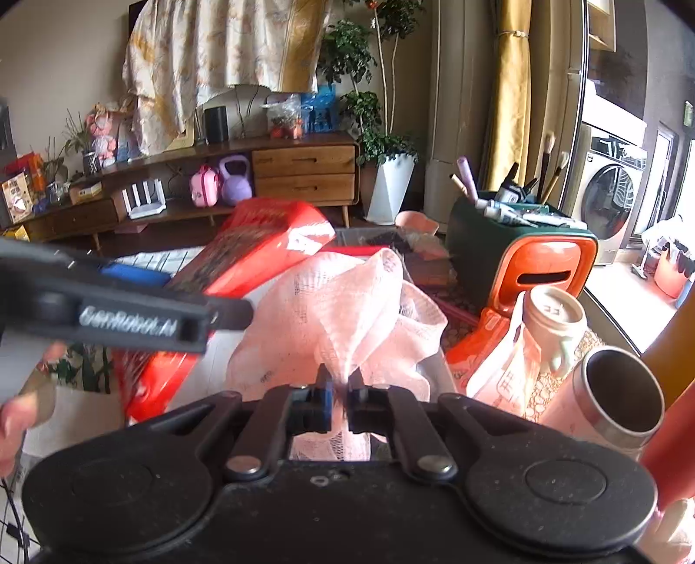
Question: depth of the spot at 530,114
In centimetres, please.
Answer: It's roughly 113.1 centimetres from the lens.

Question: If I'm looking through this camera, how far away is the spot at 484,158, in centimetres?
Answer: 135.8 centimetres, roughly.

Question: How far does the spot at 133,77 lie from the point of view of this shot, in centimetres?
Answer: Roughly 116.3 centimetres from the viewpoint.

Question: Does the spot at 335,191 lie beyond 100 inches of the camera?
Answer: No

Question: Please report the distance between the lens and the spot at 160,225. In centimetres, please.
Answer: About 179.3 centimetres from the camera.

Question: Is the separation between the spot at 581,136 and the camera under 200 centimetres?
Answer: Yes

